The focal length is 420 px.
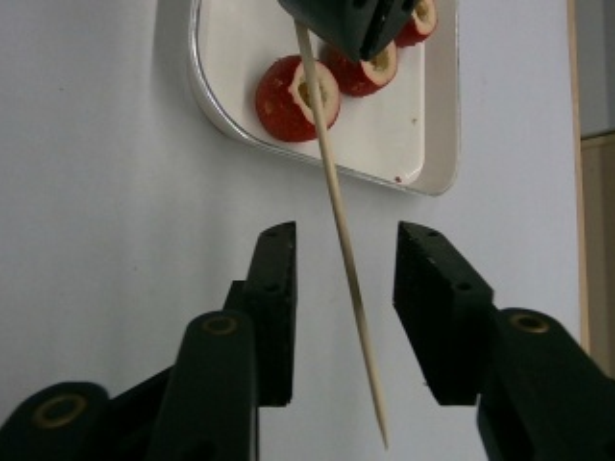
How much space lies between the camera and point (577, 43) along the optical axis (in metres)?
1.359

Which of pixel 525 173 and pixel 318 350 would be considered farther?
pixel 525 173

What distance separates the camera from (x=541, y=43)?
0.361 meters

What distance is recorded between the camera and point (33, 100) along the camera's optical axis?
112 millimetres

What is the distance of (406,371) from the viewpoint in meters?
0.207

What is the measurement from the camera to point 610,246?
1.304 m

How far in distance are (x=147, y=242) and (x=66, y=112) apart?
0.141ft

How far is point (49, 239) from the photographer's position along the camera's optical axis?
0.112 meters

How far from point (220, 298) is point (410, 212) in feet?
0.387

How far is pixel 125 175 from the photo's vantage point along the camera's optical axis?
0.414ft

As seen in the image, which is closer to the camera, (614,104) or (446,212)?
(446,212)

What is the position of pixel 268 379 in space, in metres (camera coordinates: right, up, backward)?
(-0.007, -0.026, -0.073)

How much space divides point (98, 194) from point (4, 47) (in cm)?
4.4

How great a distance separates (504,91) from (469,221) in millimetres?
117

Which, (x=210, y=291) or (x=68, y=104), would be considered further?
(x=210, y=291)

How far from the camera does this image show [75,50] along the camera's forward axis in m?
0.120

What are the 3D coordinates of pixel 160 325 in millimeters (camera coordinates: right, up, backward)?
(-46, -30, -130)

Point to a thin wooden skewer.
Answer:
[344,239]
